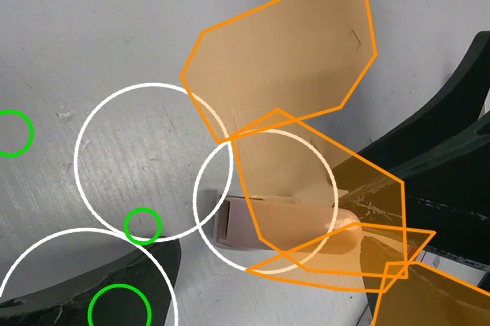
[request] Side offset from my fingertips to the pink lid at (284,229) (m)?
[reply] 0.007 to the right
